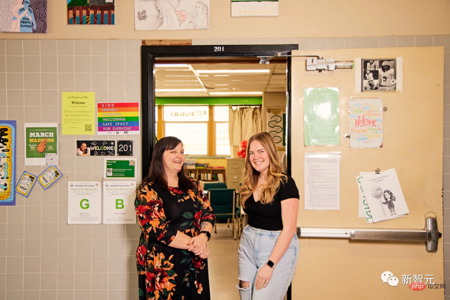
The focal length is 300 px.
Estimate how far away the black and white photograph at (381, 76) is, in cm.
212.5
